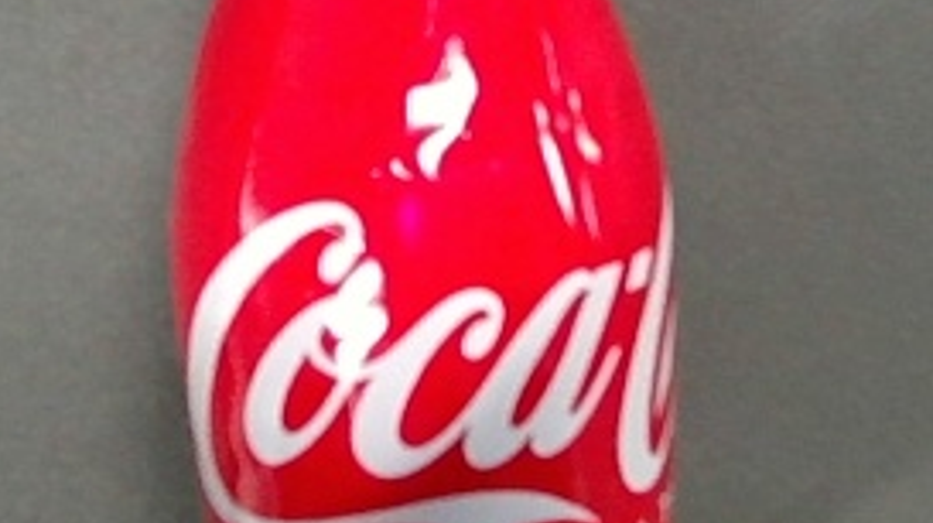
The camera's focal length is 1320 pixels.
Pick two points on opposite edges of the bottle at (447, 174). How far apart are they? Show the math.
Physical size ~ 4.3 cm
Endpoints: (179, 174), (661, 174)
Apparent size = 661 - 179 = 482 px
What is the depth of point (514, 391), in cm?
11.0
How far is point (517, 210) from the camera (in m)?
0.108
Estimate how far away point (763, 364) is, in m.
0.173
